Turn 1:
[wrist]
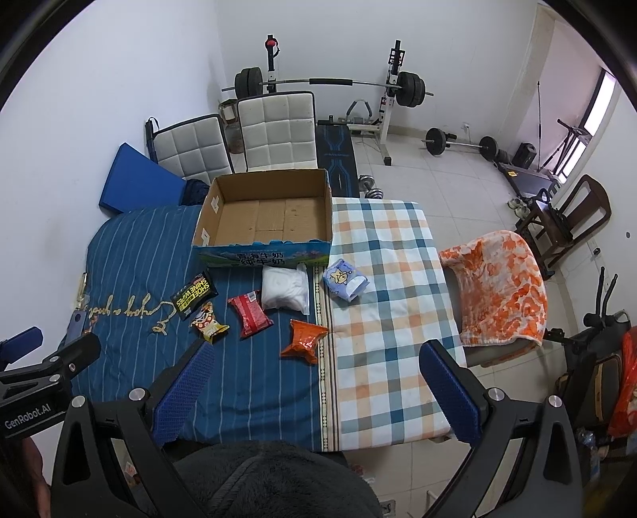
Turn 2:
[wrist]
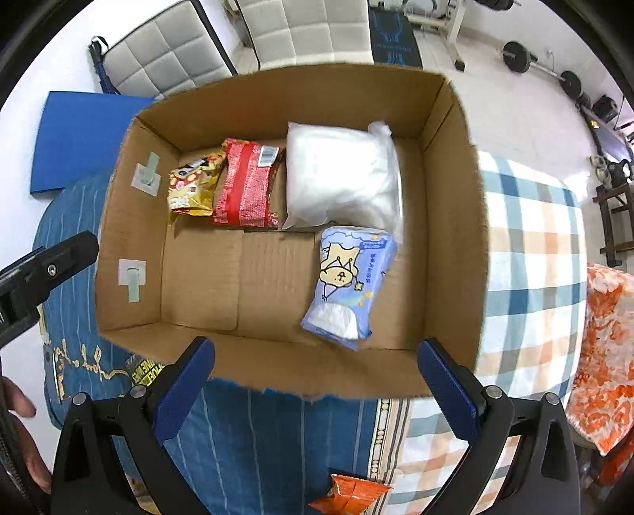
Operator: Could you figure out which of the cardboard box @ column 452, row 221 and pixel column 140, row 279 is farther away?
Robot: I think pixel column 140, row 279.
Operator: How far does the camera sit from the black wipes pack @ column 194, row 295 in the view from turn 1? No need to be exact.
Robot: About 57cm.
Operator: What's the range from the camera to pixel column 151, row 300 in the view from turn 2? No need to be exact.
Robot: 26cm, roughly.
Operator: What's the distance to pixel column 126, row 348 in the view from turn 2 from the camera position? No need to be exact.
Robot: The camera is 16cm from pixel column 126, row 348 in the view from turn 2.
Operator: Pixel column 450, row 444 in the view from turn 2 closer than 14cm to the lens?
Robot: no
